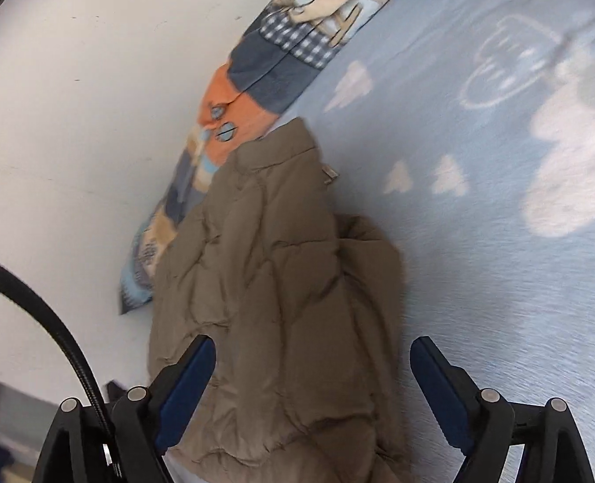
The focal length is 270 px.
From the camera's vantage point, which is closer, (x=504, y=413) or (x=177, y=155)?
(x=504, y=413)

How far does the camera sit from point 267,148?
0.230 m

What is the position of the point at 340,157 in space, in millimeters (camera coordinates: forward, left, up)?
(282, -46, 93)

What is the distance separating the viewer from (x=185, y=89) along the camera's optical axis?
834 mm

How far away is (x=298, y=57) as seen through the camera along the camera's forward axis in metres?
0.380

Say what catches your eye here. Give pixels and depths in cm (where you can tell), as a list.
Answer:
- bed [516, 268]: 10.1 cm
- white wall [75, 92]
- bedding [516, 233]: 10.6 cm
- patchwork quilt [273, 61]: 39.4 cm

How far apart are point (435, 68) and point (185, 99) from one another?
958 millimetres

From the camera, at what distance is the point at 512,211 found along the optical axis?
110mm

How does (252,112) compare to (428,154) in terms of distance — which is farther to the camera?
(252,112)

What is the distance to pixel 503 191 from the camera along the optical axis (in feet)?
0.385

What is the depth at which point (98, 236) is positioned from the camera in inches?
43.04

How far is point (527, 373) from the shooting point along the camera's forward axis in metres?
0.077

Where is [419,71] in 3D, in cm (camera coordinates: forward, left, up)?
(20.7, -11.6, 17.1)

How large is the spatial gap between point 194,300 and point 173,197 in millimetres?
587

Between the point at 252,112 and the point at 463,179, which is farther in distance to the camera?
the point at 252,112

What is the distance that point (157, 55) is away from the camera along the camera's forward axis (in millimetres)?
690

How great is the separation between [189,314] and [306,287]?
0.122m

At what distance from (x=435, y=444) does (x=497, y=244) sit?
0.114 metres
